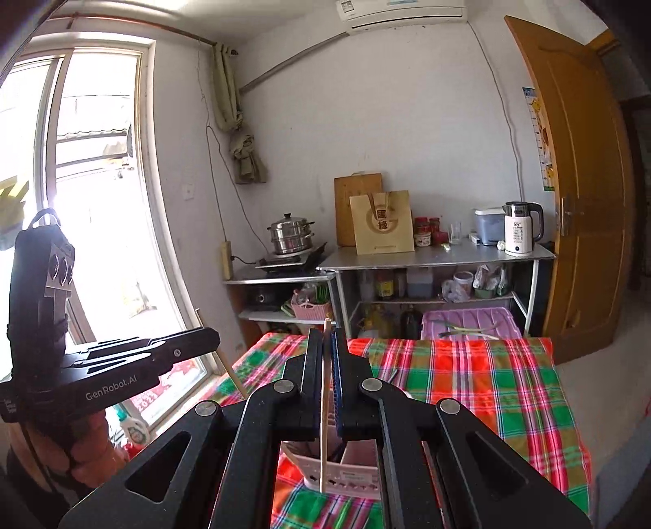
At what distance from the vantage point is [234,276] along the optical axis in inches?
59.99

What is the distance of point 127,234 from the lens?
8.212 ft

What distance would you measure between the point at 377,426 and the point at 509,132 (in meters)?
1.708

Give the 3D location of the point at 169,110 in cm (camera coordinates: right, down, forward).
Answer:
(-90.1, -94.9, 102.0)

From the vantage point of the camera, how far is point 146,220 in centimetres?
113.9

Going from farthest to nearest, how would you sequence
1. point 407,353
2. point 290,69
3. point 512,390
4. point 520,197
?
point 290,69 → point 520,197 → point 407,353 → point 512,390

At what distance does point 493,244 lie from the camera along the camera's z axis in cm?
110.2

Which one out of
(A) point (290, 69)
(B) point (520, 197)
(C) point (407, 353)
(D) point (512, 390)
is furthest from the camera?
(A) point (290, 69)

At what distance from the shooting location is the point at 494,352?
445 millimetres

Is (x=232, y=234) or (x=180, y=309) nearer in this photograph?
(x=180, y=309)

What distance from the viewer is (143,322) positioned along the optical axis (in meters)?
2.831

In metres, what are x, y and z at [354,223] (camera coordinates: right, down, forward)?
(0.164, -0.260, 1.297)

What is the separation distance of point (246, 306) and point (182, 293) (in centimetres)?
48.9

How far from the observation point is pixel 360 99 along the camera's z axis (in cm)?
129.3

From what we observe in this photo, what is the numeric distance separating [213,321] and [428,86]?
197.1cm

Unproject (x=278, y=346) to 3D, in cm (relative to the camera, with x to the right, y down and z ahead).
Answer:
(-12.5, 20.3, 66.9)

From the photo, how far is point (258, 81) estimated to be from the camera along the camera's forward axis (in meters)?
1.416

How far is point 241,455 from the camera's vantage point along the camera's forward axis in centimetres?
4.9

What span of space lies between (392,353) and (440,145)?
50.34 inches

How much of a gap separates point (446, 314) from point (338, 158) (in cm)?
116.5

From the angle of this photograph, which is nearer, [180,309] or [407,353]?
[407,353]

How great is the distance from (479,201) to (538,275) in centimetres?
58.8

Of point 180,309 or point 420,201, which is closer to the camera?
point 180,309
